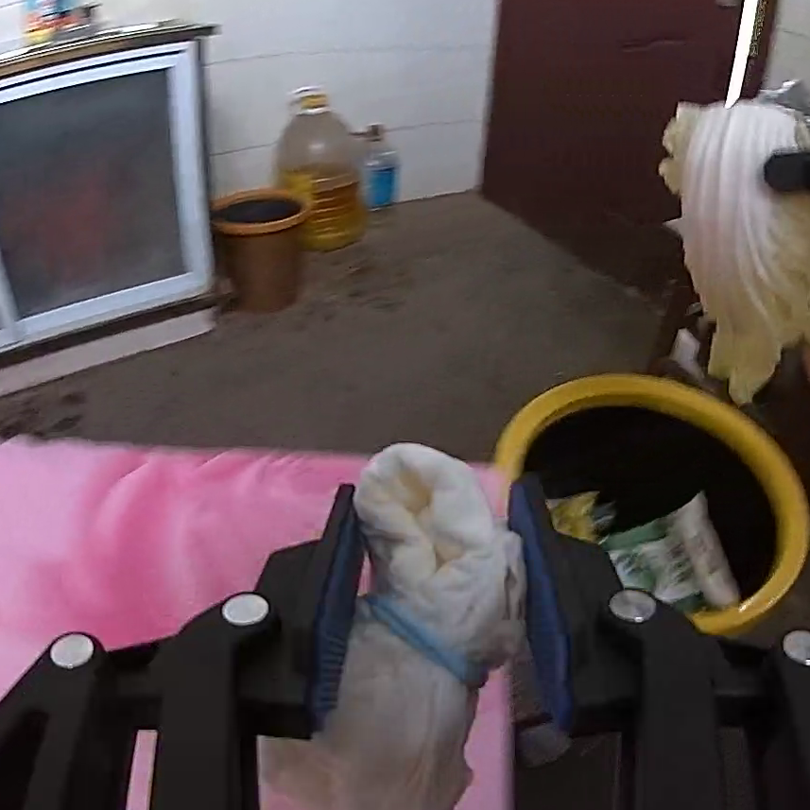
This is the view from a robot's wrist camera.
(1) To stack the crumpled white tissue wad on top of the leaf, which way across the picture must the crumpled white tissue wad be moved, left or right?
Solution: right
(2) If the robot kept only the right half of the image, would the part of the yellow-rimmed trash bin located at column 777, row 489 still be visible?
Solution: yes
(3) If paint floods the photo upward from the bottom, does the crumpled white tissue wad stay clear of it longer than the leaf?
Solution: no
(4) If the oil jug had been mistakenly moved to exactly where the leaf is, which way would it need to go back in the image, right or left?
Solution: left
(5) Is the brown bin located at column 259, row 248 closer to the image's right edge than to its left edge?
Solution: no
